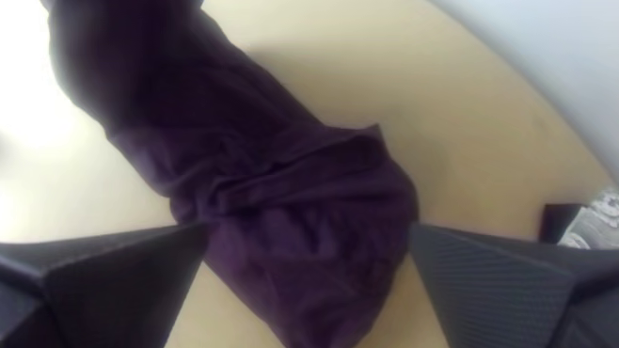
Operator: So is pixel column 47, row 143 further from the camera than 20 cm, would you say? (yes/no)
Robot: yes
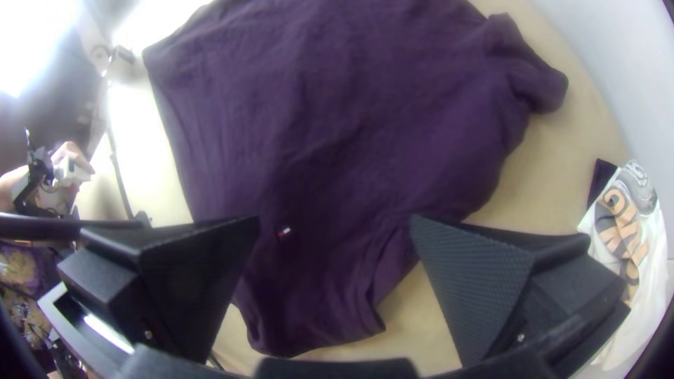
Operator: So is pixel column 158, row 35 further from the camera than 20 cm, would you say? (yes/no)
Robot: yes
